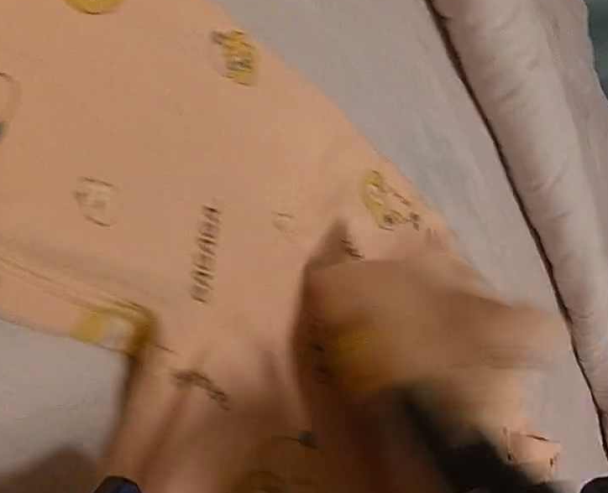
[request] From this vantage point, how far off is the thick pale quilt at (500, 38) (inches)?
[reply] 15.0 inches
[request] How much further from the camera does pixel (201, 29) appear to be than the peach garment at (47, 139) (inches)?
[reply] 2.3 inches
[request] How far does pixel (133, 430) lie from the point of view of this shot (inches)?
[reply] 5.4 inches
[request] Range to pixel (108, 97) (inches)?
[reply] 6.1 inches
